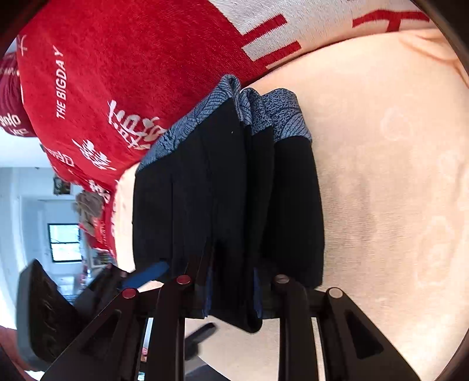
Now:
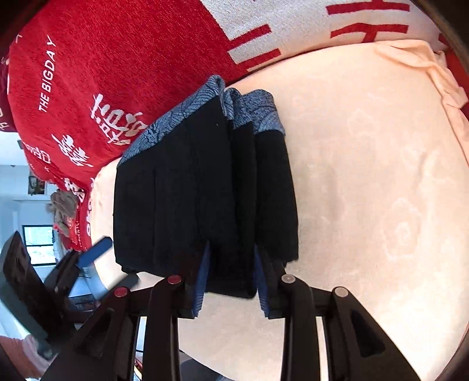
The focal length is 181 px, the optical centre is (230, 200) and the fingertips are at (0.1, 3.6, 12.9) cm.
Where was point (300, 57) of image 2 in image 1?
[323, 50]
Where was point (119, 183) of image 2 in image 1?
[137, 189]
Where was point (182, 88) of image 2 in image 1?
[197, 90]
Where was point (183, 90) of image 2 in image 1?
[198, 92]
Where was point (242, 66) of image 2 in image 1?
[260, 63]
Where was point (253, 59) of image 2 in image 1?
[271, 54]
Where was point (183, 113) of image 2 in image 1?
[196, 119]
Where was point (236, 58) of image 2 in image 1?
[252, 55]
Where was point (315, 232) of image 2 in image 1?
[342, 253]
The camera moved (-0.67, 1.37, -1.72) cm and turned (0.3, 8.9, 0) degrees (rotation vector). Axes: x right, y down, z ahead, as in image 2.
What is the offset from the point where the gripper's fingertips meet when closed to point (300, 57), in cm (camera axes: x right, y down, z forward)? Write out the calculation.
Match in image 1: (323, 50)
Lens distortion: too large to triangulate
Depth ~ 15.6 cm
Right of the camera ~ 8.6 cm
Down from the camera ~ -17.4 cm
Offset = (right, down, depth) - fingertips = (8.6, -17.4, 15.6) - (0.1, 3.6, 12.9) = (8.5, -21.0, 2.7) cm
Between the fingers? no
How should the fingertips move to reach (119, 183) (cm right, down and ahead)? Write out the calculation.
Match in image 1: (137, 189)
Lens distortion: too large to triangulate
Depth ~ 24.7 cm
Right of the camera ~ -17.6 cm
Down from the camera ~ -2.8 cm
Offset = (right, down, depth) - fingertips = (-17.6, -2.8, 24.7) - (0.1, 3.6, 12.9) = (-17.7, -6.4, 11.8) cm
Between the fingers? no
